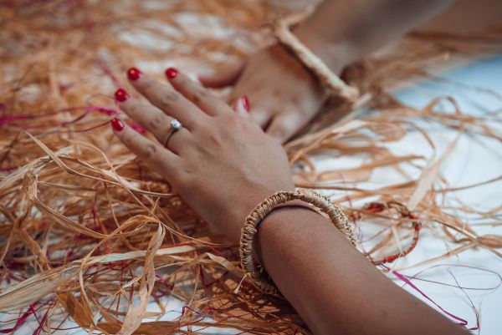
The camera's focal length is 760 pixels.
(1) How far does the raffia bracelet at pixel x=267, y=209 lie from the point of view of this shot? Roughly is fine.
Solution: ~51 cm
(2) How far does the spot at x=272, y=238 lie from the point of view of this shot? Roughly is fine.
Solution: ~50 cm
(3) How far does the spot at x=281, y=218 lie from the point of view of this shot? Roughly is fine.
Solution: ~51 cm
